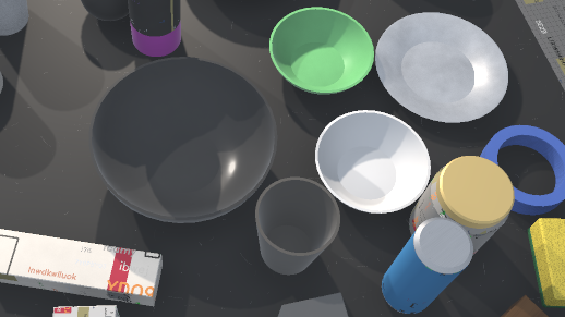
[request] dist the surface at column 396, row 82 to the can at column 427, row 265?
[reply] 29.9 cm.
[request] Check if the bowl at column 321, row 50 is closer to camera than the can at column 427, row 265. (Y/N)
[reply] N.
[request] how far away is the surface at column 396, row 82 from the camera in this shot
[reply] 87.5 cm.
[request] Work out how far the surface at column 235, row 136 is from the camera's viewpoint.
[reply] 81.5 cm.
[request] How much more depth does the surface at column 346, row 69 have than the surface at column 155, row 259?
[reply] 16.6 cm.
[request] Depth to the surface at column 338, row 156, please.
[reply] 82.5 cm.
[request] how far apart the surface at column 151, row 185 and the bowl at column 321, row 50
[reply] 27.4 cm.
